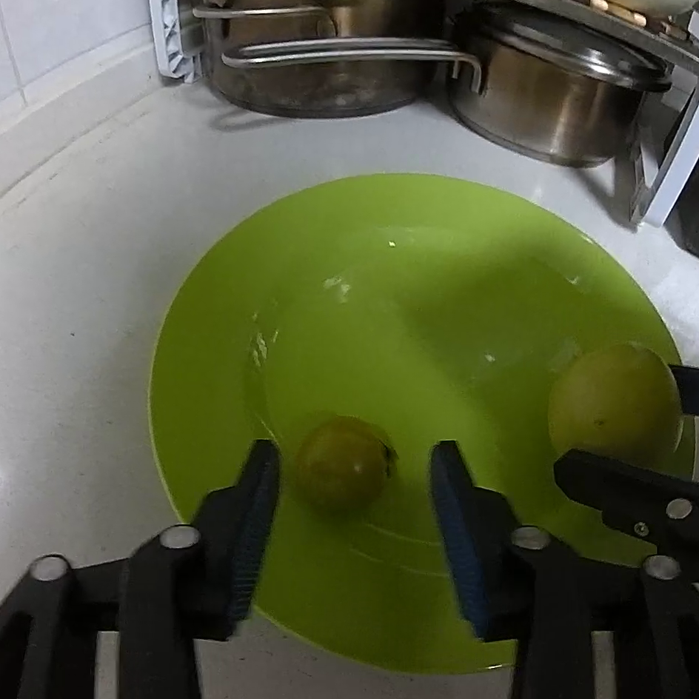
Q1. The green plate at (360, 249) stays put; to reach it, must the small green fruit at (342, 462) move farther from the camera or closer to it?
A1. farther

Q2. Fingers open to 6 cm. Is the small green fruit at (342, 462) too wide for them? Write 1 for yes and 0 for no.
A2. 0

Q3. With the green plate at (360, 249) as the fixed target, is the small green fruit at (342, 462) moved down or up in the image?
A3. up

